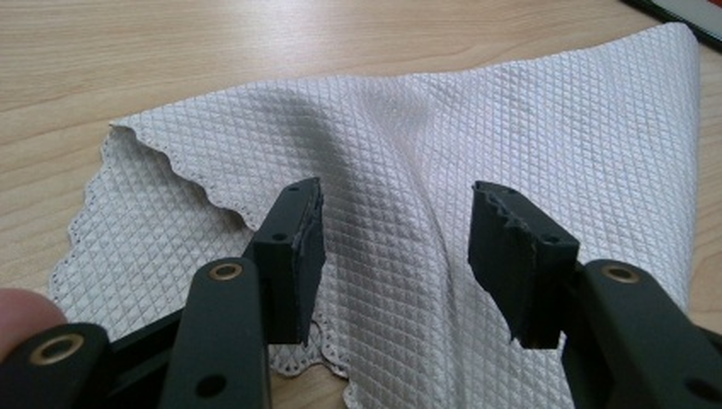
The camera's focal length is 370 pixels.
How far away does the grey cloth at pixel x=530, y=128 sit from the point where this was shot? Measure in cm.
~14.8cm
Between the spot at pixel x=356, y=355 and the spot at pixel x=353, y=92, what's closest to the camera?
The spot at pixel x=356, y=355
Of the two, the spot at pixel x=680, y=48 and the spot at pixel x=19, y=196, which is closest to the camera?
The spot at pixel x=19, y=196
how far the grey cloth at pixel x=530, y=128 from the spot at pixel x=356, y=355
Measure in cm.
~11.1cm
